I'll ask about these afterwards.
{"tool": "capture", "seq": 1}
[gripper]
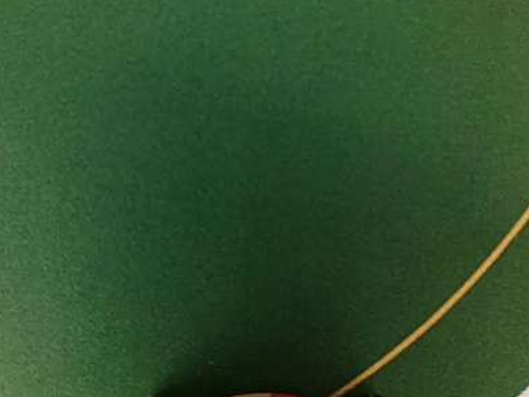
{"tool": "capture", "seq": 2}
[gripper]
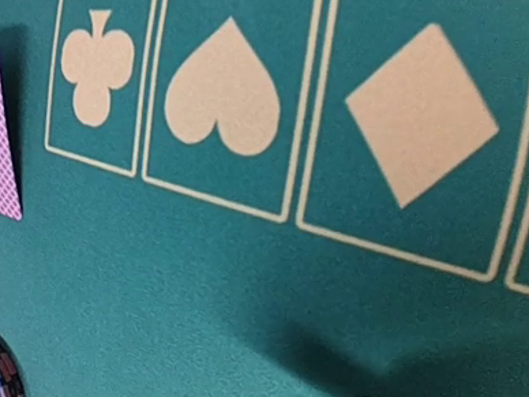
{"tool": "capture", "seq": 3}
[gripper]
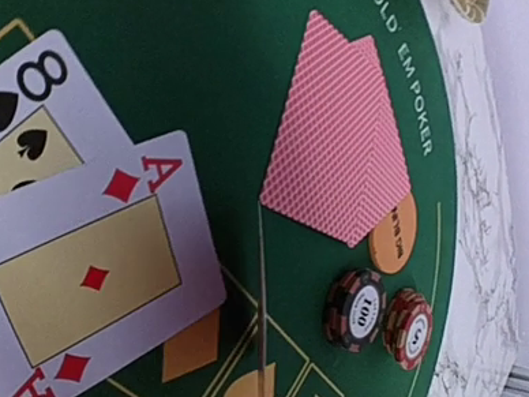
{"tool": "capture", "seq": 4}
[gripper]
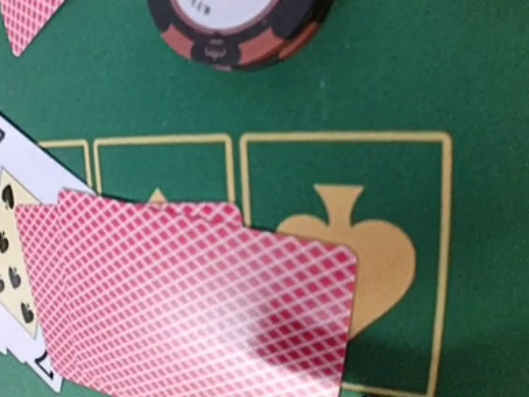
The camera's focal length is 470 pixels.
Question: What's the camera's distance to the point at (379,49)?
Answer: 8.1 cm

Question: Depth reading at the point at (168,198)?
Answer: 11.1 cm

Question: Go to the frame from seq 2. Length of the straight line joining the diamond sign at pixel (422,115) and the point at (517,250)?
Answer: 3.1 cm

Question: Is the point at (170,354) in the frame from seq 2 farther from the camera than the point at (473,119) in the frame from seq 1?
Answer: yes

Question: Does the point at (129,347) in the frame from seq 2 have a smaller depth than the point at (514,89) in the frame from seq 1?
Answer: no

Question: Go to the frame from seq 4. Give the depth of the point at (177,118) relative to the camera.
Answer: 10.4 cm

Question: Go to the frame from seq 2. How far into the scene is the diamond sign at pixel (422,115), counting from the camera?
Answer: 8.5 cm

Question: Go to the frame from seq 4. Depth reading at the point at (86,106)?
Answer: 11.7 cm

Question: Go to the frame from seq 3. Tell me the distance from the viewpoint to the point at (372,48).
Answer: 22.6 cm

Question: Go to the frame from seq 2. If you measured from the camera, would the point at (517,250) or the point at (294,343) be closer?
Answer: the point at (517,250)

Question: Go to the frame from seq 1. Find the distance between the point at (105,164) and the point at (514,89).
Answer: 7.8 cm

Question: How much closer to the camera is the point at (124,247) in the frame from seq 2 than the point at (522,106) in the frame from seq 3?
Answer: 27.1 cm

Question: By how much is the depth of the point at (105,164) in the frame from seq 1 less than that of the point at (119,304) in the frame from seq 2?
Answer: 5.4 cm

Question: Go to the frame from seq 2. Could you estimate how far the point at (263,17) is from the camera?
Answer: 9.8 cm

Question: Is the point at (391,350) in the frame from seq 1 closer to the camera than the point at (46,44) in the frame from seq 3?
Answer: yes

